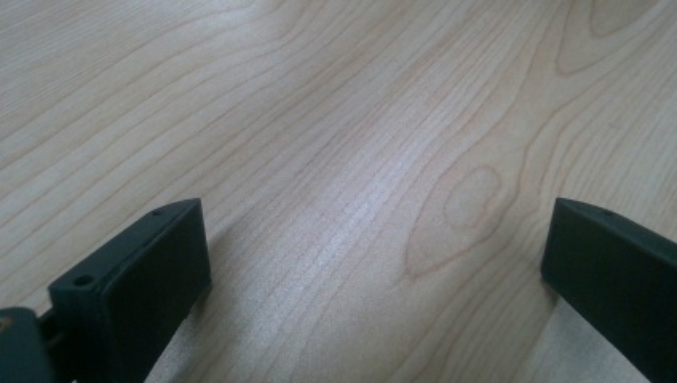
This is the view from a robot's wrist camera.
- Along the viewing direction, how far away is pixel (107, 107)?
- Around 12.2 centimeters.
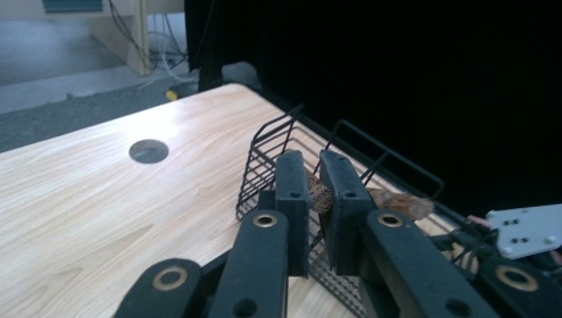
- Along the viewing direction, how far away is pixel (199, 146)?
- Around 42.2 centimeters.
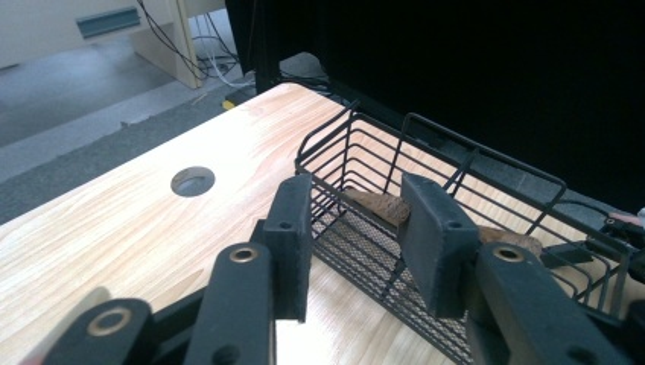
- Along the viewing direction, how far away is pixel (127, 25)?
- Around 124.1 centimeters.
